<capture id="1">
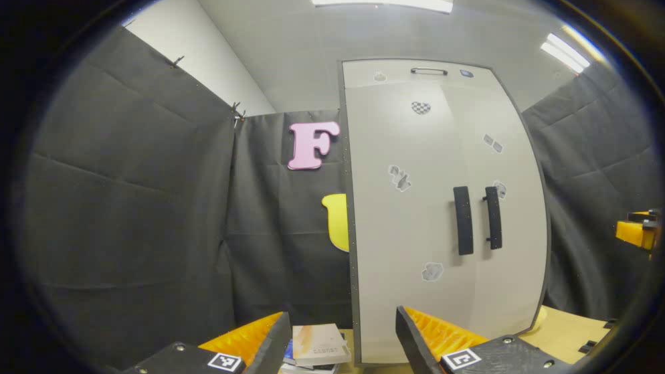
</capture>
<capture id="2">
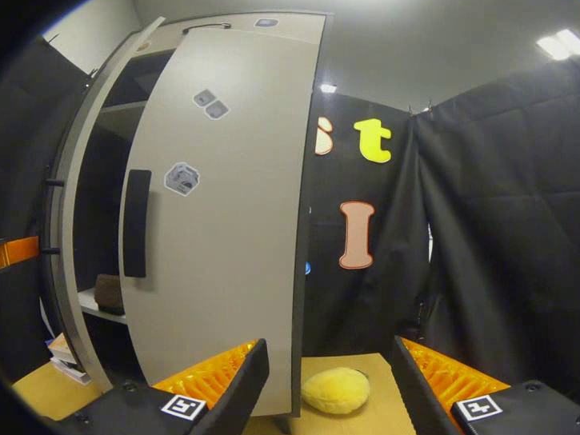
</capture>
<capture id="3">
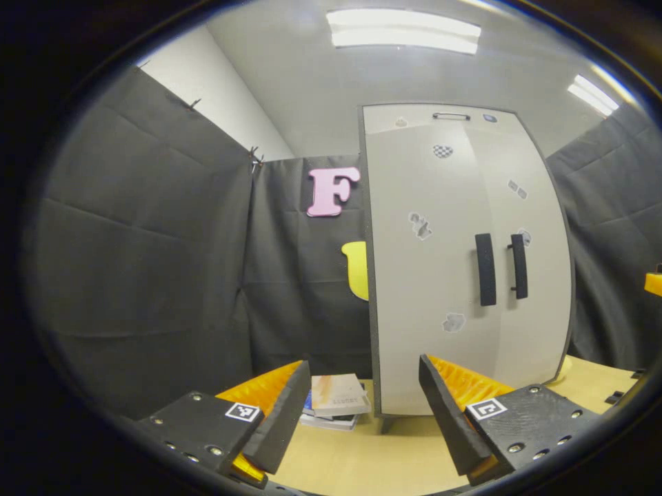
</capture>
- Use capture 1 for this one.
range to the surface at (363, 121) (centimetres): 54.4
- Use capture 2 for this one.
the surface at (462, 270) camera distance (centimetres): 76.6
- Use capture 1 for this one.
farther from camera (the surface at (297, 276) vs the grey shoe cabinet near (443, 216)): surface at (297, 276)
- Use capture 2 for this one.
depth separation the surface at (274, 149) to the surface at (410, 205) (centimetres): 70.3
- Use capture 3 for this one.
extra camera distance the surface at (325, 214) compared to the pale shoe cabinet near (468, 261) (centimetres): 81.8
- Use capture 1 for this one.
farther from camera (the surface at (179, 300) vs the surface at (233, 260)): surface at (233, 260)
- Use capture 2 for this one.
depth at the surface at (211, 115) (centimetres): 32.4
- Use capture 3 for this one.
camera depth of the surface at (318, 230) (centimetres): 121.6
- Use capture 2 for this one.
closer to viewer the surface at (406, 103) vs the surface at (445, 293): surface at (445, 293)
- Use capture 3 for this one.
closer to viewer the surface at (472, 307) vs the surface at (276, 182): surface at (472, 307)
